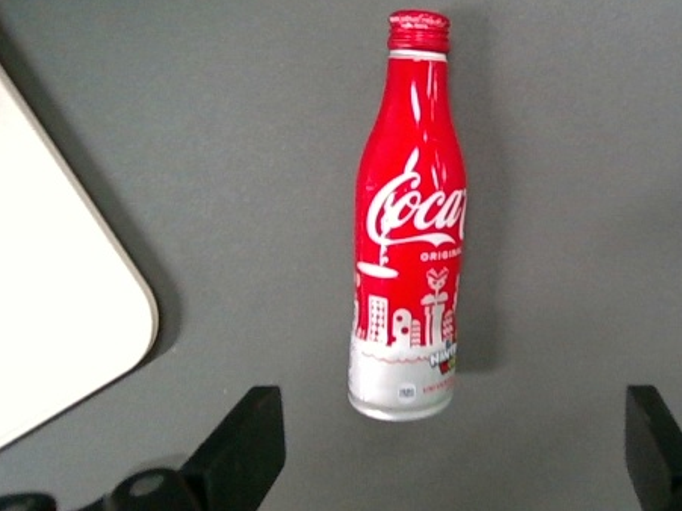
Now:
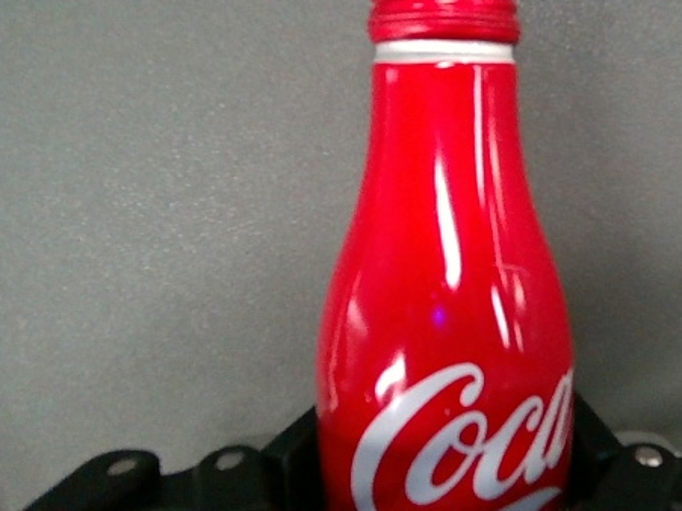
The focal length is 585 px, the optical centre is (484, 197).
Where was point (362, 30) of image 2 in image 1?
[383, 47]
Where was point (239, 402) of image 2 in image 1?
[316, 234]
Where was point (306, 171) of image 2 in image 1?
[354, 115]
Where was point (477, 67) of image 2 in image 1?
[430, 61]
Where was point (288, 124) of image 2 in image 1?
[347, 93]
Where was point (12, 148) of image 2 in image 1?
[210, 103]
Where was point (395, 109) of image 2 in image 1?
[398, 80]
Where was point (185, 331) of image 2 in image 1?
[290, 197]
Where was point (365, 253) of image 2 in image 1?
[385, 137]
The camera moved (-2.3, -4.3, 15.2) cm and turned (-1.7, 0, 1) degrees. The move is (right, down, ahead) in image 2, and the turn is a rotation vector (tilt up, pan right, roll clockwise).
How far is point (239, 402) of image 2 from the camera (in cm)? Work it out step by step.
Match in image 1: (316, 234)
Lens distortion: small
Without the rotation = (316, 234) rotated by (1.7, 0, -1) degrees = (317, 220)
Shift in y = 220 - 402 = -182 px
Pixels from centre = 220 - 197 = 23 px
Depth = (focal length × move down - pixels from centre × move ahead) / shift = (585 × (-4.3) - 23 × 15.2) / (-182) = (-2515.5 - 349.6) / (-182) = -2865.1 / (-182) = 15.7 cm
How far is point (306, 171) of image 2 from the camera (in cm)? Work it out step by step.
Match in image 1: (354, 115)
Lens distortion: small
Without the rotation = (354, 115) rotated by (1.7, 0, -1) degrees = (352, 100)
Shift in y = 100 - 171 = -71 px
Pixels from centre = 100 - 197 = -97 px
Depth = (focal length × move down - pixels from centre × move ahead) / shift = (585 × (-4.3) - (-97) × 15.2) / (-71) = (-2515.5 - (-1474.4)) / (-71) = -1041.1 / (-71) = 14.7 cm
